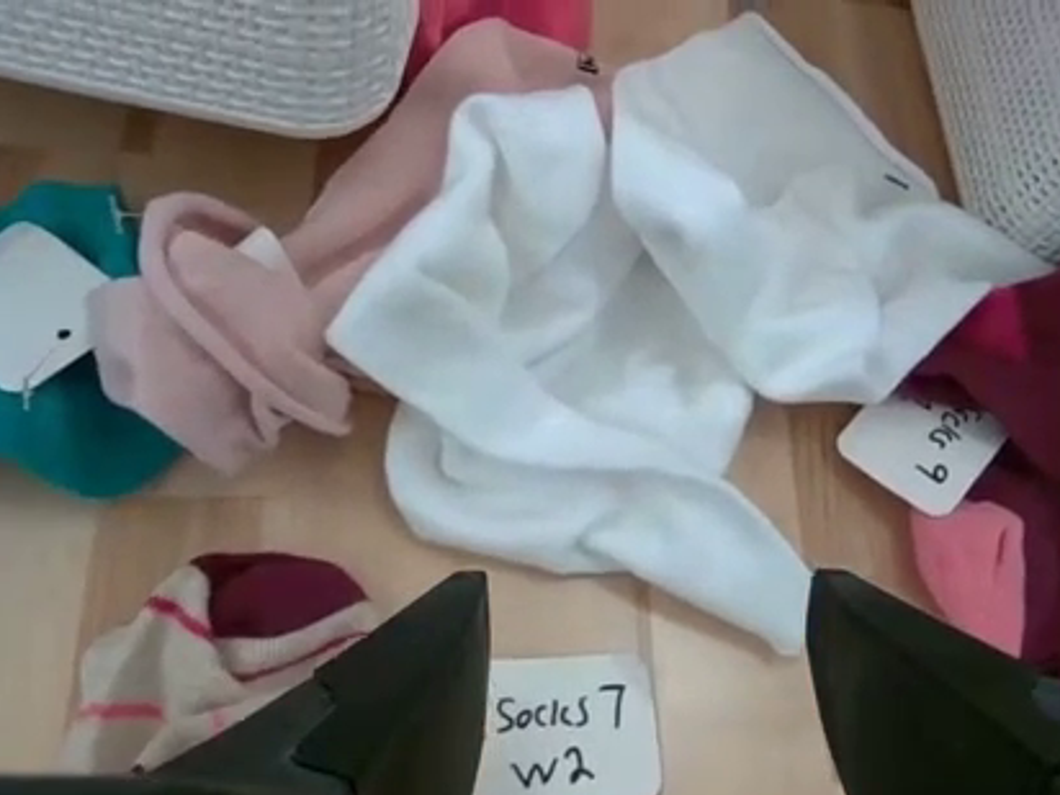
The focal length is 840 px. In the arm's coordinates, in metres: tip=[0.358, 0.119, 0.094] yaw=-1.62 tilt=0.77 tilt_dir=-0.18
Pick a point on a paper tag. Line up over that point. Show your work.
Paper tag: pixel (572, 755)
Where the gripper would land: (557, 705)
Offset right in the picture ≈ 0.004 m
Offset up in the picture ≈ -0.011 m
Picture right, in the arm's axes = (cos(yaw), sin(yaw)) = (cos(-1.62), sin(-1.62)) = (-0.049, -0.999)
Picture up, in the arm's axes = (-sin(yaw), cos(yaw)) = (0.999, -0.049)
Move = offset right * picture right + offset up * picture up = 0.004 * (-0.049, -0.999) + (-0.011) * (0.999, -0.049) = (-0.011, -0.003) m
Goal = tip + move = (0.358, 0.119) + (-0.011, -0.003) = (0.347, 0.116) m
Distance to move = sqrt((-0.011)^2 + (-0.003)^2) = 0.011 m
Lined up before the move (within 0.02 m)? 0.011 < 0.02, so yes
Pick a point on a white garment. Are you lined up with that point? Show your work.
White garment: pixel (683, 268)
Where the gripper would land: (557, 705)
Offset right in the picture ≈ 0.026 m
Offset up in the picture ≈ 0.100 m
Picture right, in the arm's axes = (cos(yaw), sin(yaw)) = (cos(-1.62), sin(-1.62)) = (-0.049, -0.999)
Picture up, in the arm's axes = (-sin(yaw), cos(yaw)) = (0.999, -0.049)
Move = offset right * picture right + offset up * picture up = 0.026 * (-0.049, -0.999) + 0.100 * (0.999, -0.049) = (0.099, -0.031) m
Goal = tip + move = (0.358, 0.119) + (0.099, -0.031) = (0.457, 0.088) m
Distance to move = sqrt(0.099^2 + (-0.031)^2) = 0.104 m
Lined up (within 0.02 m)? 0.104 >= 0.02, so no
